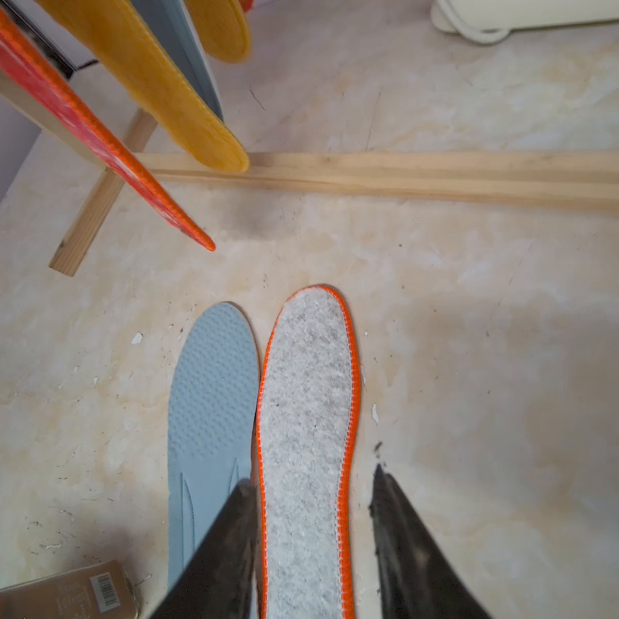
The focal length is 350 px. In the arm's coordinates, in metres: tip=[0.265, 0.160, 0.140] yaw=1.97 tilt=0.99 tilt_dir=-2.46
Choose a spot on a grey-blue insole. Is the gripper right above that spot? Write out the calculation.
Grey-blue insole: pixel (217, 377)
Spot straight below the gripper: (402, 490)
Error right in the image ≈ -0.136 m
Error up in the image ≈ 0.073 m
Image right, in the arm's axes = (cos(yaw), sin(yaw)) = (cos(1.97), sin(1.97)) = (-0.389, 0.921)
Image up, in the arm's axes = (-sin(yaw), cos(yaw)) = (-0.921, -0.389)
Move = error right * image right + error up * image up = -0.136 * (-0.389, 0.921) + 0.073 * (-0.921, -0.389) = (-0.014, -0.154) m
Goal = tip + move = (0.265, 0.160) + (-0.014, -0.154) = (0.251, 0.006) m
Distance to move = sqrt((-0.014)^2 + (-0.154)^2) = 0.155 m
Lined up (within 0.02 m)? 0.155 >= 0.02, so no
